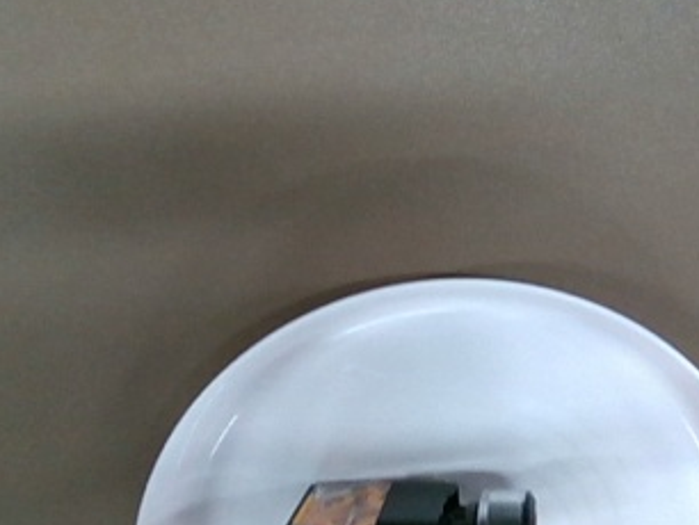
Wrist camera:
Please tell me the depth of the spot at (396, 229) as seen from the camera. 9.6 inches.
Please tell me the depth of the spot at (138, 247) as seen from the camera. 9.9 inches.
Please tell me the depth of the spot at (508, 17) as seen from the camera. 9.1 inches.
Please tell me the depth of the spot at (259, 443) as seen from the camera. 10.1 inches.
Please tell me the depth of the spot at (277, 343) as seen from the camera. 9.3 inches.
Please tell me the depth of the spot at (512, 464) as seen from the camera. 10.0 inches.
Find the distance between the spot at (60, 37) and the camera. 9.5 inches.
